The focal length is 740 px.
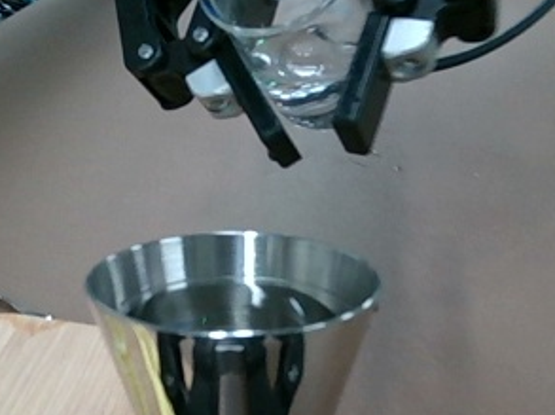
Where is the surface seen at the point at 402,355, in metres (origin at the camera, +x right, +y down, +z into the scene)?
(0.063, 0.074, 0.363)

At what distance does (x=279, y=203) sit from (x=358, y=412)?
0.609ft

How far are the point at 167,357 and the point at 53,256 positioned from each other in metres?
0.330

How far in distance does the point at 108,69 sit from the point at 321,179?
9.72 inches

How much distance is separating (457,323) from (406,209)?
0.118 metres

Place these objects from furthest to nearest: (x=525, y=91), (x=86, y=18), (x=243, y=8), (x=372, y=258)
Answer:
(x=86, y=18)
(x=525, y=91)
(x=372, y=258)
(x=243, y=8)

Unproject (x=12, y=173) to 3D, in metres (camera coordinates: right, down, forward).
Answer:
(-0.173, -0.022, 0.484)

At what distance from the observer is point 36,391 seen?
297 mm

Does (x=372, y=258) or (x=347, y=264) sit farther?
(x=372, y=258)

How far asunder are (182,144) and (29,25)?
292mm

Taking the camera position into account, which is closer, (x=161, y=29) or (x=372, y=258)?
(x=161, y=29)

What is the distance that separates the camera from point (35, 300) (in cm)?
37.2

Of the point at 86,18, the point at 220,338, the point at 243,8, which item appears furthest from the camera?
the point at 86,18

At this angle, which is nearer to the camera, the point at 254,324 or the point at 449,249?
the point at 254,324

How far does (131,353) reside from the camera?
101mm

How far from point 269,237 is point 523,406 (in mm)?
257

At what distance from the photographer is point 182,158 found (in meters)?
0.523

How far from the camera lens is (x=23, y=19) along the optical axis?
2.456 ft

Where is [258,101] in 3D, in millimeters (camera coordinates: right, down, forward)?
(-6, -35, 251)

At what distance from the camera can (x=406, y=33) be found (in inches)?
8.95

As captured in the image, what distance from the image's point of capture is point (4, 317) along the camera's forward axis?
1.101 feet

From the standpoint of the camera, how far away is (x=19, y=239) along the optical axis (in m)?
0.418

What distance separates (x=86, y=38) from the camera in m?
0.717
